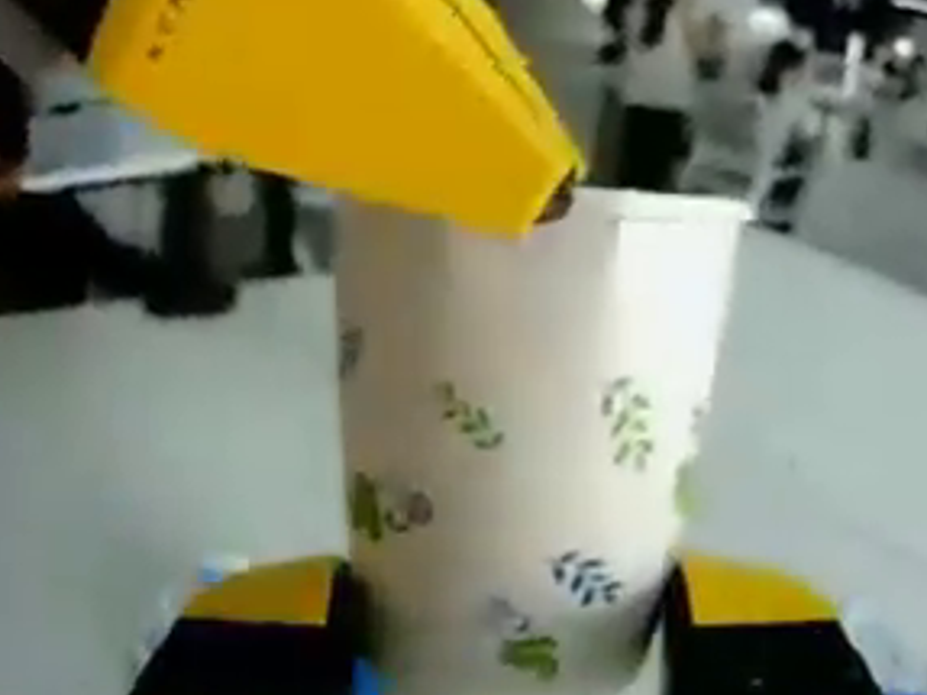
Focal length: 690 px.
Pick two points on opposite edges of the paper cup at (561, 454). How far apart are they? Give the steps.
Real size: about 4.7 cm
Edge pixels: (347, 464), (696, 449)
Apparent size = sqrt((696 - 347)^2 + (464 - 449)^2) = 349 px
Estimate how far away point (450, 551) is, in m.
0.081
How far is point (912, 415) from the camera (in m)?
0.568
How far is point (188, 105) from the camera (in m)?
0.058
